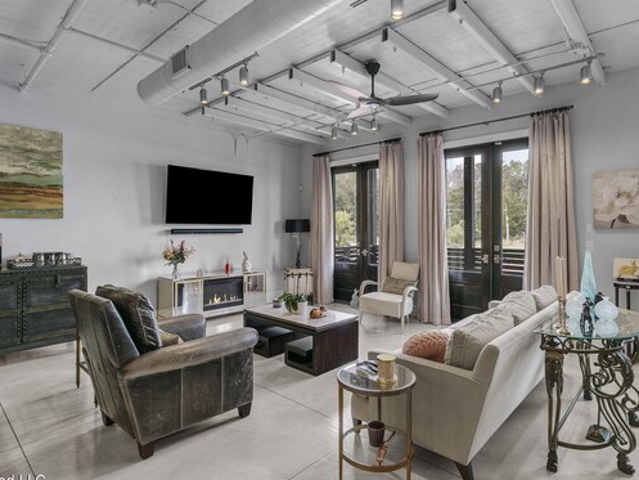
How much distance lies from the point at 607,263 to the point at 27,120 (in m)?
7.24

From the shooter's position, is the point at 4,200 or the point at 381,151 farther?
the point at 381,151

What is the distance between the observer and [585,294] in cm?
269

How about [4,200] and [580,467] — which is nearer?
[580,467]

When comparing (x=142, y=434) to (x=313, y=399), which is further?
(x=313, y=399)

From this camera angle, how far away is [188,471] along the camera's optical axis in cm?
243

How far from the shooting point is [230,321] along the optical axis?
6188mm

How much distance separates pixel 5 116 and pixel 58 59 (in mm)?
1177

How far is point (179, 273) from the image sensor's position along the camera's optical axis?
6.30m

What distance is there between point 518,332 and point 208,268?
5.40 m

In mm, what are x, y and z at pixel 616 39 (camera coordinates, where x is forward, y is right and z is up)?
(3502, 2857, 1928)

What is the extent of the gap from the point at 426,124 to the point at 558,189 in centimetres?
225

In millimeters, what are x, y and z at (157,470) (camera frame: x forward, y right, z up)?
(2456, -973, -1392)

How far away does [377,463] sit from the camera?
7.81ft

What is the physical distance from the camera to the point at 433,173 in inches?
228

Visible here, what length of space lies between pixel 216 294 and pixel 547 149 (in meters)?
5.24

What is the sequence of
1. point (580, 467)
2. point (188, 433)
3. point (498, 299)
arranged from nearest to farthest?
point (580, 467), point (188, 433), point (498, 299)

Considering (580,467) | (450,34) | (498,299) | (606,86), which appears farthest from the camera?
(498,299)

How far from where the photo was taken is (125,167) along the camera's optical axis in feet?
19.0

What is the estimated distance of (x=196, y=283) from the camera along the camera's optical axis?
19.9ft

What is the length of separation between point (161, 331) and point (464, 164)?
463 cm

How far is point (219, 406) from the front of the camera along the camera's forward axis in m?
2.90

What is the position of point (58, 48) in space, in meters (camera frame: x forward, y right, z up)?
(4.03, -2.60, 1.92)
